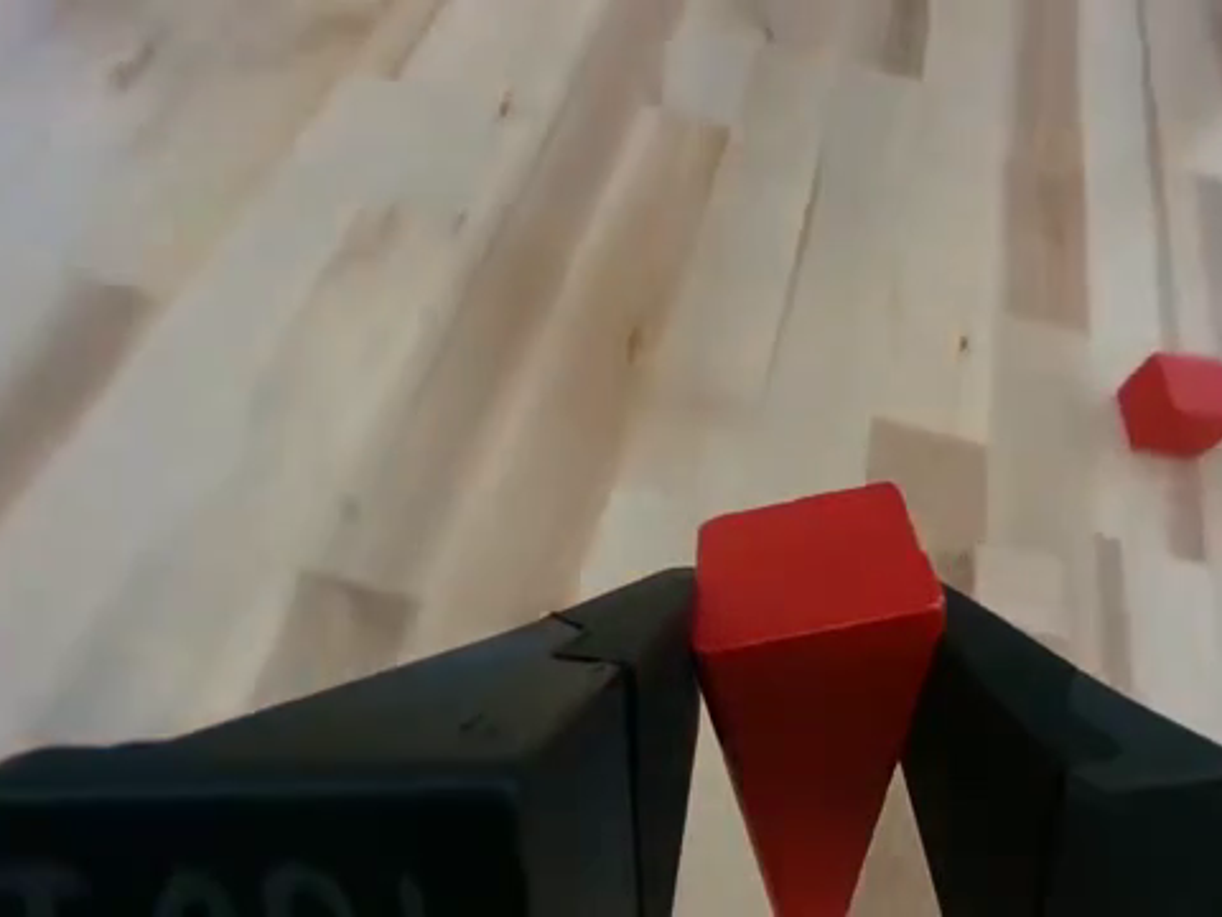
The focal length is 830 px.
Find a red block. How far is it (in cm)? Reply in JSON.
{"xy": [818, 574], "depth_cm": 9.2}
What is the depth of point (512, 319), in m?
0.320
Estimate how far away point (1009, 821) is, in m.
0.066
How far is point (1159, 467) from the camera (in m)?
0.332
